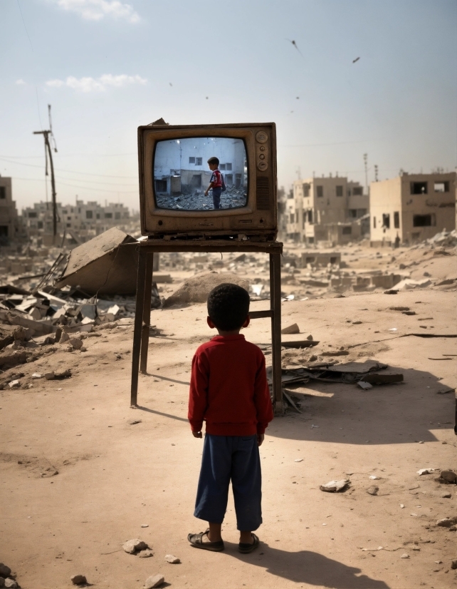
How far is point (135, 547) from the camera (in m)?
2.822
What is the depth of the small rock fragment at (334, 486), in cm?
350.2
